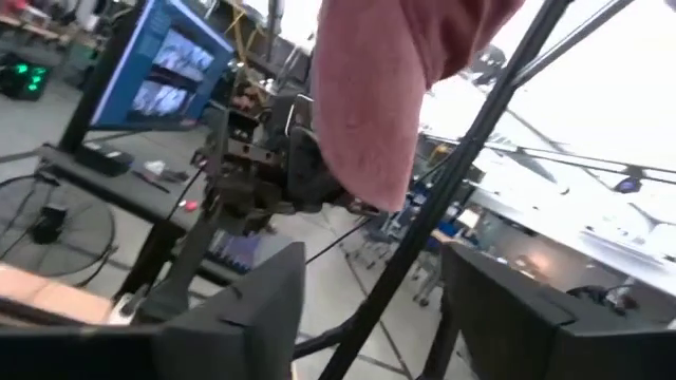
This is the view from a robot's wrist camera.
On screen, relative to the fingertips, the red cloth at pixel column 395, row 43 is higher.
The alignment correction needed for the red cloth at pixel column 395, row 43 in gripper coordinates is 1 centimeter right and 7 centimeters up.
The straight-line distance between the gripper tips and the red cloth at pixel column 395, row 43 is 10 centimeters.
